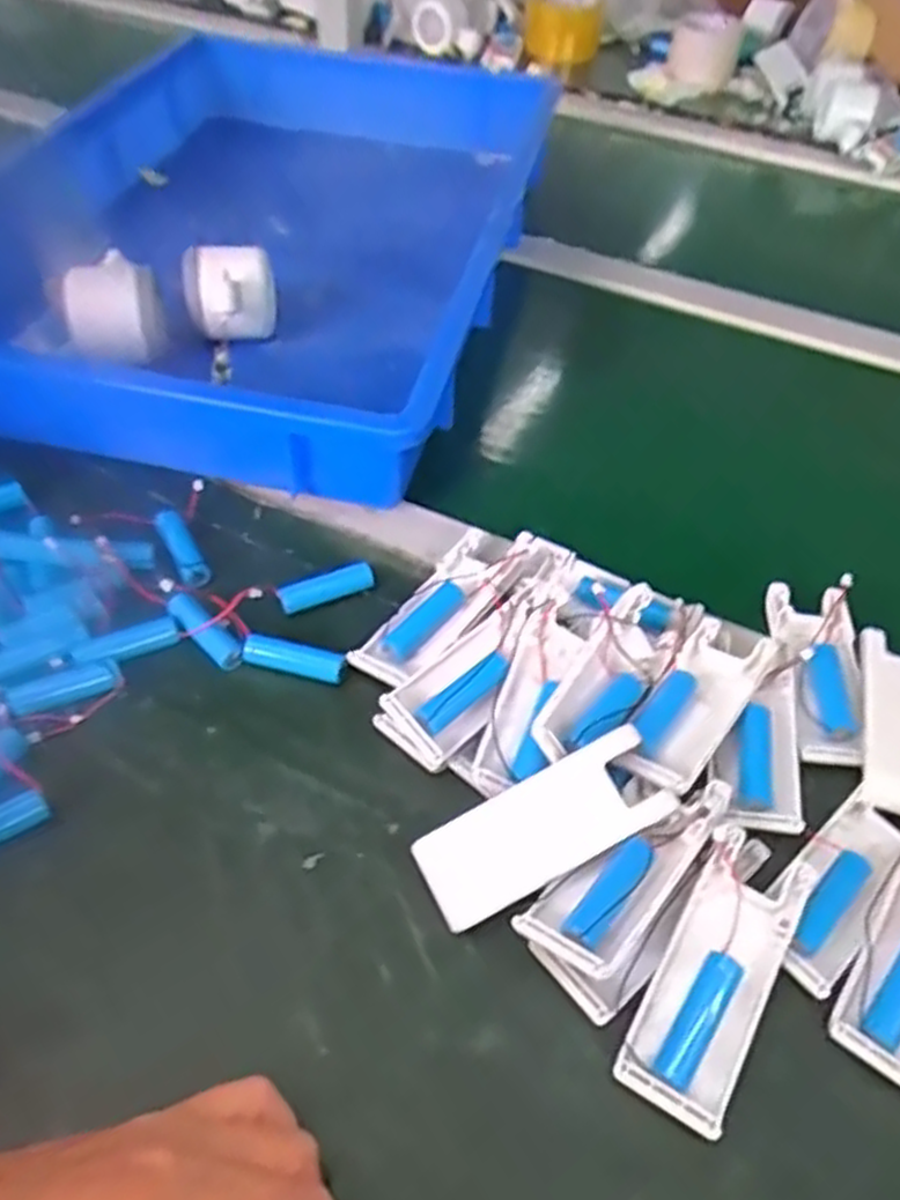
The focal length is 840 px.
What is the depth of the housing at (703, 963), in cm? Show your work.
Edges: (798, 861), (684, 1126)
Real size ~ 10.9 cm
Size in the image = sqrt((798 - 684)**2 + (1126 - 861)**2) = 288 px
Depth = focal length * real size / size in the image = 840 * 10.9 / 288 = 31.8 cm
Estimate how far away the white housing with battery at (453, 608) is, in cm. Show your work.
Edges: (376, 679), (524, 533)
Real size ~ 10.8 cm
Size in the image = sqrt((524 - 376)**2 + (679 - 533)**2) = 208 px
Depth = focal length * real size / size in the image = 840 * 10.8 / 208 = 43.6 cm
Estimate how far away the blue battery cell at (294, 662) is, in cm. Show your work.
Edges: (242, 646), (343, 671)
Real size ~ 5.1 cm
Size in the image = sqrt((343 - 242)**2 + (671 - 646)**2) = 104 px
Depth = focal length * real size / size in the image = 840 * 5.1 / 104 = 41.2 cm
